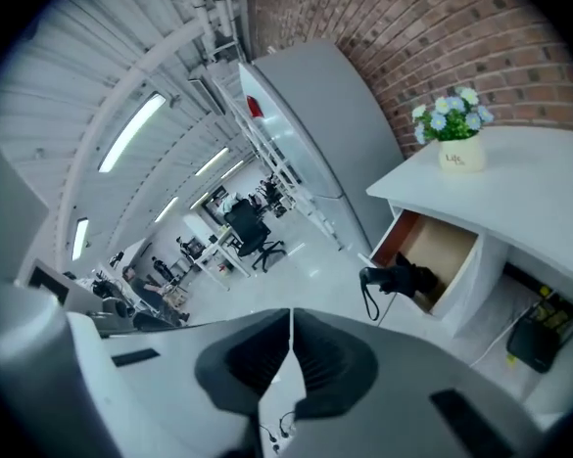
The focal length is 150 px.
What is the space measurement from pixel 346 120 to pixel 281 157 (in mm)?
656

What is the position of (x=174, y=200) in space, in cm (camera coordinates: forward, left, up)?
(380.1, 332.3, 87.0)

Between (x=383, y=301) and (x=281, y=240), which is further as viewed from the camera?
(x=281, y=240)

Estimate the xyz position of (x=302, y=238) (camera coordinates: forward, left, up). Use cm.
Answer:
(222.8, -23.8, -14.2)

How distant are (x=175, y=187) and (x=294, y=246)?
4115 millimetres

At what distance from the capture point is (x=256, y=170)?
4062 mm

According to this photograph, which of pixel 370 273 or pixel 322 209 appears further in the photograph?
pixel 322 209

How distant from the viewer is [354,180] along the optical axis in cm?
71.5

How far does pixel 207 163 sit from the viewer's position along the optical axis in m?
3.594

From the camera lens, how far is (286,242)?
2.486 m

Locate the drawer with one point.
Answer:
[439,249]

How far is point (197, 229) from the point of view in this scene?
386.2 centimetres

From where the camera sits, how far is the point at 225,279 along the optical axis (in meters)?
2.788

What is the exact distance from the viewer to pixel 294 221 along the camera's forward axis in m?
3.077

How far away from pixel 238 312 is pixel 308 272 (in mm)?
1045

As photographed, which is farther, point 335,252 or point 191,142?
point 191,142

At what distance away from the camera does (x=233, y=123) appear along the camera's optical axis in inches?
123.60

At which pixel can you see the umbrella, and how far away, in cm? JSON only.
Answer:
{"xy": [402, 276], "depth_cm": 25.7}

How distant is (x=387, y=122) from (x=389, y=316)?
113.0 cm
